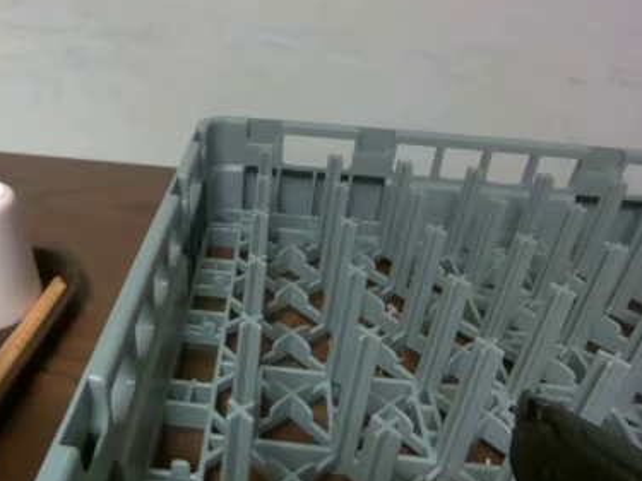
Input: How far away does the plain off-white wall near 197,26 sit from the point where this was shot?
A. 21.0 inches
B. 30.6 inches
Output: A. 21.0 inches
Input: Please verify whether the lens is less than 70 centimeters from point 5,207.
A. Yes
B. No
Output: A. Yes
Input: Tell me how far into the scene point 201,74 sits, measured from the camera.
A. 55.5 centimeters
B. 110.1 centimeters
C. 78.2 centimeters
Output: A. 55.5 centimeters
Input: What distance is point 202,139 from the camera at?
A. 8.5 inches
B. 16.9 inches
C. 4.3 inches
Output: B. 16.9 inches
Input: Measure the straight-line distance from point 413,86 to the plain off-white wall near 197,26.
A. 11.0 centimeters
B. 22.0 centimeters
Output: B. 22.0 centimeters
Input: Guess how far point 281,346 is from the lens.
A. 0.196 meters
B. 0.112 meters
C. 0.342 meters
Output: C. 0.342 meters
